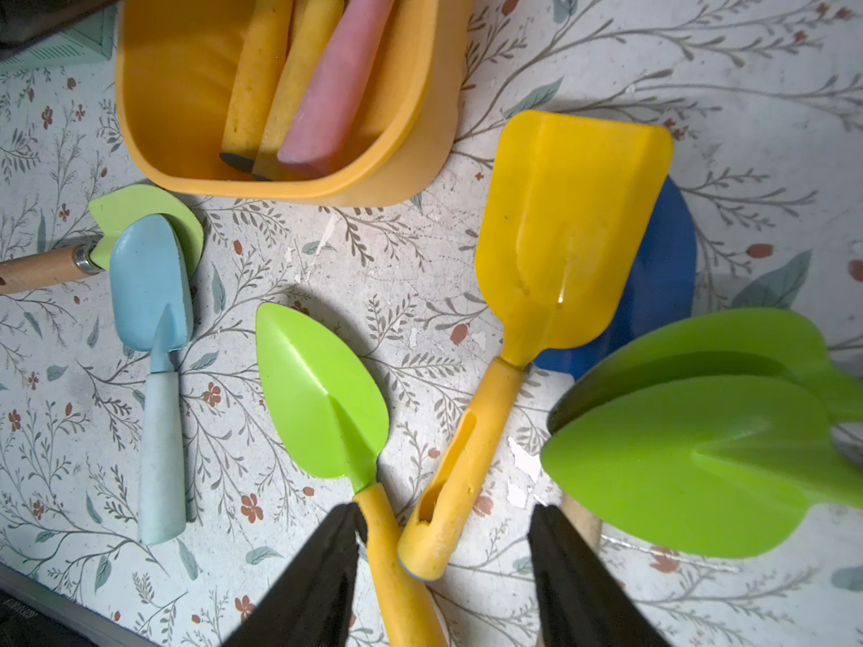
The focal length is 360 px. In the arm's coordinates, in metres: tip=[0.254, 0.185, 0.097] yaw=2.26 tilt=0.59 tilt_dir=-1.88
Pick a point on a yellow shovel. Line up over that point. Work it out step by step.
Yellow shovel: pixel (577, 171)
Going straight down, the gripper lands at: (511, 430)
Offset right in the image ~ 0.031 m
Offset up in the image ~ 0.109 m
Image right, in the arm's axes = (cos(yaw), sin(yaw)) = (cos(2.26), sin(2.26)) = (-0.636, 0.772)
Image up, in the arm's axes = (-sin(yaw), cos(yaw)) = (-0.772, -0.636)
Move = offset right * image right + offset up * image up = 0.031 * (-0.636, 0.772) + 0.109 * (-0.772, -0.636) = (-0.104, -0.045) m
Target = tip + move = (0.254, 0.185) + (-0.104, -0.045) = (0.150, 0.140) m
Length of the move = sqrt((-0.104)**2 + (-0.045)**2) = 0.113 m
Lined up before moving (within 0.02 m)? 0.113 >= 0.02, so no
